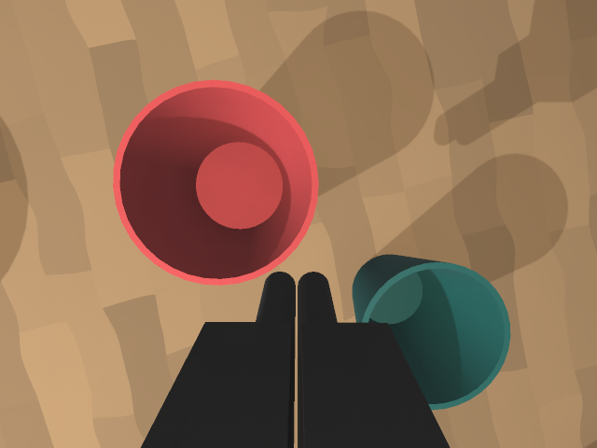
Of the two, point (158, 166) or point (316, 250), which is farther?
point (316, 250)

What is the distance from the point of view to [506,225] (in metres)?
0.26

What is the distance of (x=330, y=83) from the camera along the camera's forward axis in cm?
24.8

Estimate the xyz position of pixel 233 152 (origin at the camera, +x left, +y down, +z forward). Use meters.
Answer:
(0.043, -0.047, 0.247)

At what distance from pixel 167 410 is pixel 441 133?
0.799 feet

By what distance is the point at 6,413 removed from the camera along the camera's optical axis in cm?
26.3

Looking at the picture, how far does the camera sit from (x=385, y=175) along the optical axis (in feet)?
0.84

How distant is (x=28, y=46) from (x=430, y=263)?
0.28 metres

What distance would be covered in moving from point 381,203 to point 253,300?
0.367 feet

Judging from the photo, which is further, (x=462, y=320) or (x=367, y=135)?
(x=367, y=135)

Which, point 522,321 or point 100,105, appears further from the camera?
point 522,321

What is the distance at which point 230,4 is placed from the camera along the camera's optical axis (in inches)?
9.50

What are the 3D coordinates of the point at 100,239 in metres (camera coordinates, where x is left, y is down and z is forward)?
(0.135, 0.010, 0.253)

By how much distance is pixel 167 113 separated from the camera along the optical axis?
172 mm

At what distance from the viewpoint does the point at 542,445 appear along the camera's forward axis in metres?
0.28

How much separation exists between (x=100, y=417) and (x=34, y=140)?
19.7 cm

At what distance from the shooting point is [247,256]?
19.5 cm
